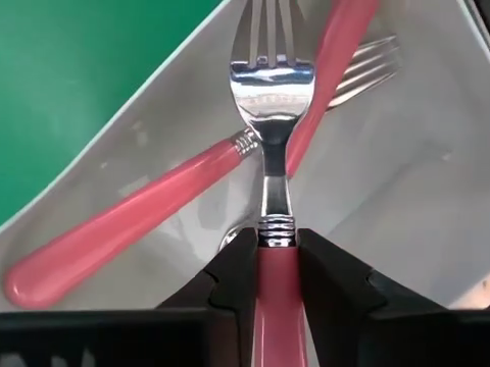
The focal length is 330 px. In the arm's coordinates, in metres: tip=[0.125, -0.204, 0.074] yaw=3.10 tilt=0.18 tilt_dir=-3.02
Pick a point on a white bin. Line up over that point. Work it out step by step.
White bin: pixel (448, 205)
Going straight down, the gripper lands at: (277, 244)
Gap right in the image ≈ 0.116 m
Gap up in the image ≈ -0.017 m (as if seen from straight overhead; perspective puts the point's pixel above the landing spot)
Image right, in the arm's axes = (cos(yaw), sin(yaw)) = (cos(3.10), sin(3.10)) = (-0.999, 0.042)
Image up, in the arm's axes = (-sin(yaw), cos(yaw)) = (-0.042, -0.999)
Move = gap right * image right + gap up * image up = 0.116 * (-0.999, 0.042) + (-0.017) * (-0.042, -0.999) = (-0.115, 0.022) m
New position = tip + move = (0.125, -0.204) + (-0.115, 0.022) = (0.010, -0.182) m
Length of the move = sqrt((-0.115)^2 + 0.022^2) = 0.117 m
Lined up before the move (within 0.02 m)? 0.117 >= 0.02, so no
